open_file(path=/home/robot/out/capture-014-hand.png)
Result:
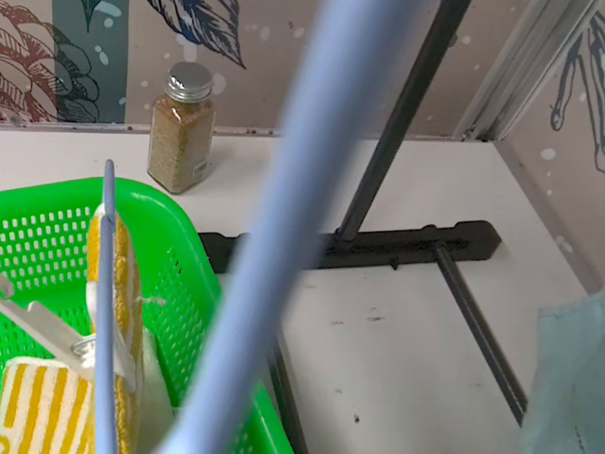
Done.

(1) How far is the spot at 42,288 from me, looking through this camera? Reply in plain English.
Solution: The distance from the camera to the spot at 42,288 is 43.0 cm.
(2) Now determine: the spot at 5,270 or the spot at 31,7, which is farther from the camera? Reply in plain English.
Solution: In this photo, of the spot at 5,270 and the spot at 31,7, the more distant one is the spot at 31,7.
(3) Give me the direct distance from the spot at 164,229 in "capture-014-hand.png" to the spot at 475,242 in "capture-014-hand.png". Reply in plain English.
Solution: Between the spot at 164,229 in "capture-014-hand.png" and the spot at 475,242 in "capture-014-hand.png", the distance is 31.9 cm.
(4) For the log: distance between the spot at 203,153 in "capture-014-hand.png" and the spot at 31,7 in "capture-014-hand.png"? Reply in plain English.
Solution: As the crow flies, the spot at 203,153 in "capture-014-hand.png" to the spot at 31,7 in "capture-014-hand.png" is 24.6 cm.
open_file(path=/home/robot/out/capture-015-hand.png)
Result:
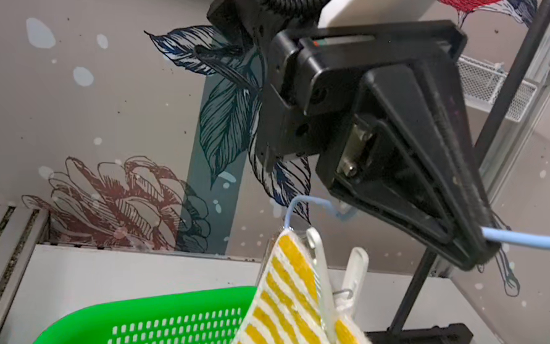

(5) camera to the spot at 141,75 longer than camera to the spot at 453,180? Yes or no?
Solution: Yes.
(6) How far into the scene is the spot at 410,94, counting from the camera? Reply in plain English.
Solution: The camera is separated from the spot at 410,94 by 16.5 cm.
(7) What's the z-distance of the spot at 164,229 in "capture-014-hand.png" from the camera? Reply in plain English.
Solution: Along the camera's viewing axis, the spot at 164,229 in "capture-014-hand.png" is 42.1 cm out.
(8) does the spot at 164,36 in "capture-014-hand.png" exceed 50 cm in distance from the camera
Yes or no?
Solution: Yes.
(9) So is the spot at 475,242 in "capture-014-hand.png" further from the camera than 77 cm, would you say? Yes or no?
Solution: No.
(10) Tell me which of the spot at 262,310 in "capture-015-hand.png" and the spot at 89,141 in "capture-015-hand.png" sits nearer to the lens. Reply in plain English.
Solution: Looking at the spot at 262,310 in "capture-015-hand.png" and the spot at 89,141 in "capture-015-hand.png", the camera sits closer to the spot at 262,310 in "capture-015-hand.png".
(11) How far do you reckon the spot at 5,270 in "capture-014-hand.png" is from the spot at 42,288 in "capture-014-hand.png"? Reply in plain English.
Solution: The distance separating the spot at 5,270 in "capture-014-hand.png" and the spot at 42,288 in "capture-014-hand.png" is roughly 3.8 cm.
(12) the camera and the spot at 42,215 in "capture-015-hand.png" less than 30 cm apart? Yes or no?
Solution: No.
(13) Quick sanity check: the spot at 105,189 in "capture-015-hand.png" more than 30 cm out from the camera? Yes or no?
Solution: Yes.
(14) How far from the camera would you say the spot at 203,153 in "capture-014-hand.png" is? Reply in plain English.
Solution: The camera is separated from the spot at 203,153 in "capture-014-hand.png" by 56.0 cm.
